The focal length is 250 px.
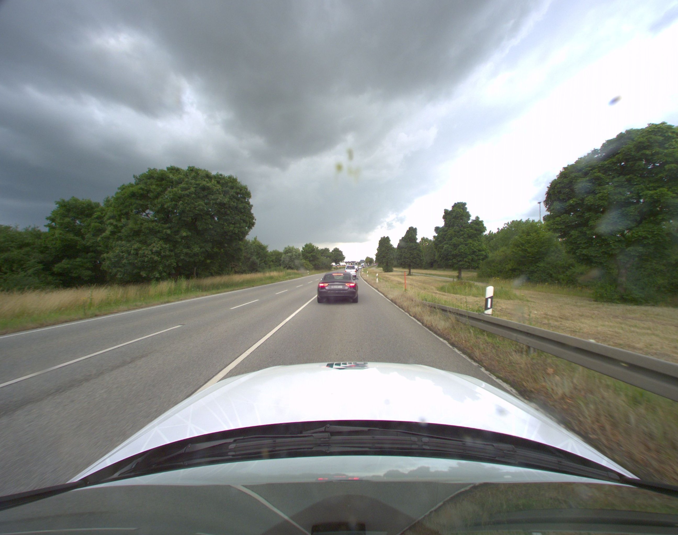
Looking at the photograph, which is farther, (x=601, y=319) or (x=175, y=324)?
(x=601, y=319)

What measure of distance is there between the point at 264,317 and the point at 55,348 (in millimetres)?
4416

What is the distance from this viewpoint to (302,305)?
35.2 ft

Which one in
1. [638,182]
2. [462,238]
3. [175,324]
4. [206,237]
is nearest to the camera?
[175,324]

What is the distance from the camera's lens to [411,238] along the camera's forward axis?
53.1 meters

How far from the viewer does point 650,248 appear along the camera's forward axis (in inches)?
612

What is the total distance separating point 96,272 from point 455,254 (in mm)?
42706

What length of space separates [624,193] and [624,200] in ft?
1.45

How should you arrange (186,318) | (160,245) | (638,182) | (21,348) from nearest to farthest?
(21,348) < (186,318) < (638,182) < (160,245)

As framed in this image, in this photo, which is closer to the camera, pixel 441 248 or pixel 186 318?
pixel 186 318

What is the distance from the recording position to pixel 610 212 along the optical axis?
16768mm

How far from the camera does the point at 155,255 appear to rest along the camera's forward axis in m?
17.7

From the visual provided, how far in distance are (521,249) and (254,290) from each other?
3403 cm

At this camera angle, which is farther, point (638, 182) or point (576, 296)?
point (576, 296)

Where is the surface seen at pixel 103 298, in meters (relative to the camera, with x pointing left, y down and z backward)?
(11.47, 1.55, -12.12)

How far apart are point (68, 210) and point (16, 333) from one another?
26.5 metres

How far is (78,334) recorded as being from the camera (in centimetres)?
617

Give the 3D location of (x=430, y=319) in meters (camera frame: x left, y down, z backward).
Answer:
(-2.35, 1.42, -6.83)

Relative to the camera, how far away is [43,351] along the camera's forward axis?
194 inches

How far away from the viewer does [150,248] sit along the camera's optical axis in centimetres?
1754

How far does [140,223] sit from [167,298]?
7661 millimetres

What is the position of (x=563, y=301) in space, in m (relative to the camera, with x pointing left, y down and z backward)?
(-14.12, 2.28, -16.31)

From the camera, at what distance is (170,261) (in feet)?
60.3
